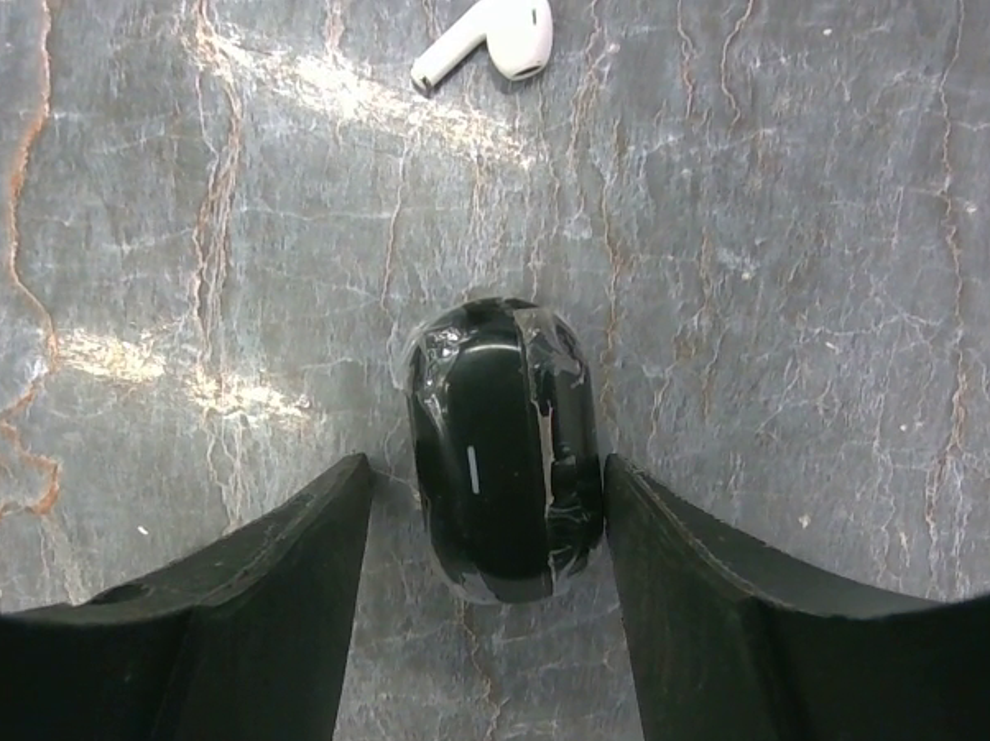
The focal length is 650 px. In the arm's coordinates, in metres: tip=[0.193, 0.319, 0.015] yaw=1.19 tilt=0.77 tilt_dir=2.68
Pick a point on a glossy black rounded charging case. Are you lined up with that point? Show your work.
Glossy black rounded charging case: pixel (500, 395)
Going straight down, the gripper lands at: (487, 478)
Gap right in the picture: about 0.001 m
Gap up in the picture: about 0.021 m
Picture right, in the arm's axes = (cos(yaw), sin(yaw)) = (cos(1.19), sin(1.19)) = (0.372, 0.928)
Picture up, in the arm's axes = (-sin(yaw), cos(yaw)) = (-0.928, 0.372)
Move = gap right * picture right + gap up * picture up = 0.001 * (0.372, 0.928) + 0.021 * (-0.928, 0.372) = (-0.019, 0.009) m
Target = tip + move = (0.193, 0.319) + (-0.019, 0.009) = (0.174, 0.328) m
Length of the move = sqrt((-0.019)^2 + 0.009^2) = 0.021 m
Lined up (within 0.02 m)? 0.021 >= 0.02, so no
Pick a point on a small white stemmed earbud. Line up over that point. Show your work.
Small white stemmed earbud: pixel (515, 22)
Going straight down, the gripper lands at: (487, 478)
Gap right in the picture: about 0.006 m
Gap up in the picture: about 0.098 m
Picture right, in the arm's axes = (cos(yaw), sin(yaw)) = (cos(1.19), sin(1.19)) = (0.372, 0.928)
Picture up, in the arm's axes = (-sin(yaw), cos(yaw)) = (-0.928, 0.372)
Move = gap right * picture right + gap up * picture up = 0.006 * (0.372, 0.928) + 0.098 * (-0.928, 0.372) = (-0.089, 0.042) m
Target = tip + move = (0.193, 0.319) + (-0.089, 0.042) = (0.104, 0.361) m
Length of the move = sqrt((-0.089)^2 + 0.042^2) = 0.098 m
Lined up already (within 0.02 m)? 0.098 >= 0.02, so no
